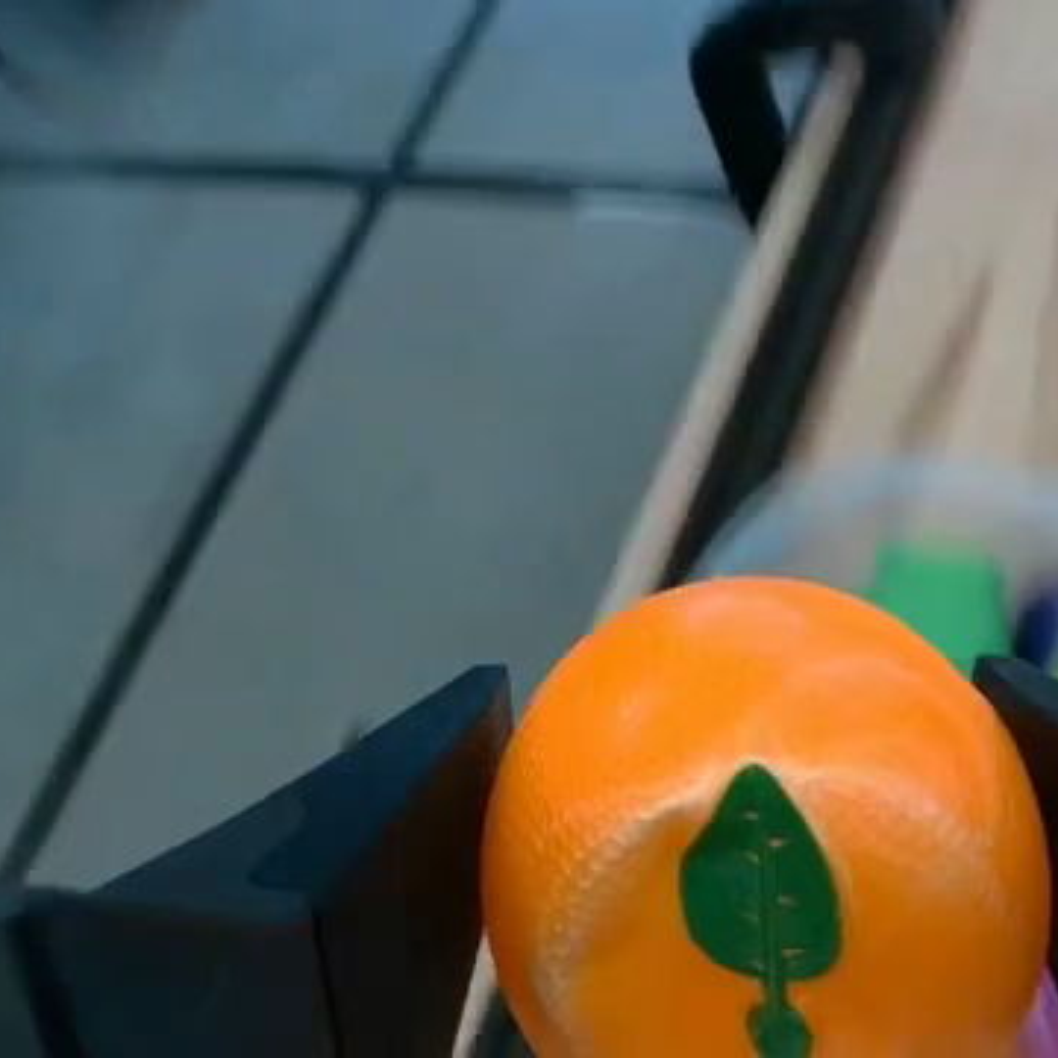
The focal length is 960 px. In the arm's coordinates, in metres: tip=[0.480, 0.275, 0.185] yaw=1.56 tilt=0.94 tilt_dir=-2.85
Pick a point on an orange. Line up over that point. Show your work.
Orange: pixel (765, 853)
Where the gripper would land: (738, 705)
Error right in the picture ≈ 0.010 m
Error up in the picture ≈ -0.023 m
Picture right, in the arm's axes = (cos(yaw), sin(yaw)) = (cos(1.56), sin(1.56)) = (0.011, 1.000)
Picture up, in the arm's axes = (-sin(yaw), cos(yaw)) = (-1.000, 0.011)
Move = error right × picture right + error up × picture up = 0.010 × (0.011, 1.000) + (-0.023) × (-1.000, 0.011) = (0.023, 0.010) m
New position = tip + move = (0.480, 0.275) + (0.023, 0.010) = (0.503, 0.285) m
Length of the move = √(0.023² + 0.010²) = 0.025 m
Already lined up (within 0.02 m)? 0.025 ≥ 0.02, so no
